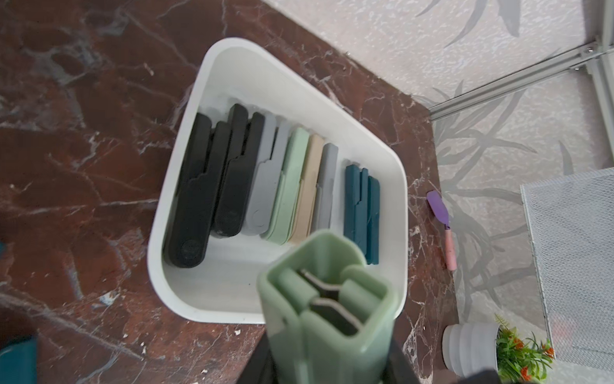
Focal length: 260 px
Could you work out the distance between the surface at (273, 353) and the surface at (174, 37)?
13.0 inches
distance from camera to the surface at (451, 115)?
30.2 inches
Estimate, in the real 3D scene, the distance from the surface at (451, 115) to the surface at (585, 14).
13.1 inches
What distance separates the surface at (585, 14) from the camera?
18.3 inches
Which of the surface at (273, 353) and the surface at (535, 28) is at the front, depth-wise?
The surface at (273, 353)
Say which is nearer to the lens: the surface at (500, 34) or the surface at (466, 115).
The surface at (500, 34)
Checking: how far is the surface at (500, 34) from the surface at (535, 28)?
2.6 inches
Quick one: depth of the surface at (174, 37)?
11.8 inches
